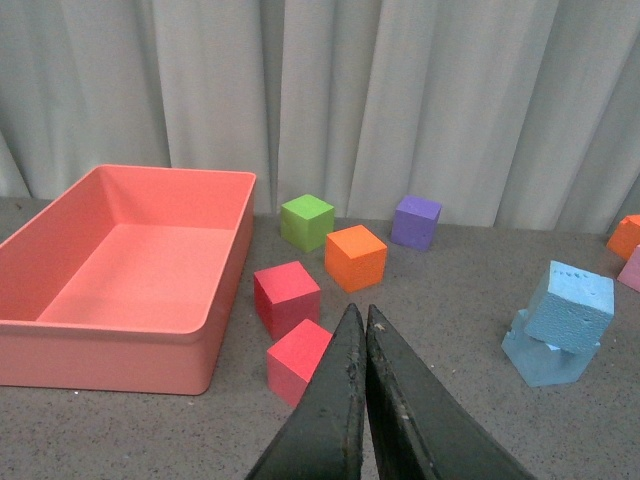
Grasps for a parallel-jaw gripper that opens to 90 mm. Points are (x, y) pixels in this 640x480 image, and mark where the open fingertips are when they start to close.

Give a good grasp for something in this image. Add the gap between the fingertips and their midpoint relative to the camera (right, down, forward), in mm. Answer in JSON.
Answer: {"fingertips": [[524, 288], [614, 329]], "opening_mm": 85, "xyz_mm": [251, 63, 401]}

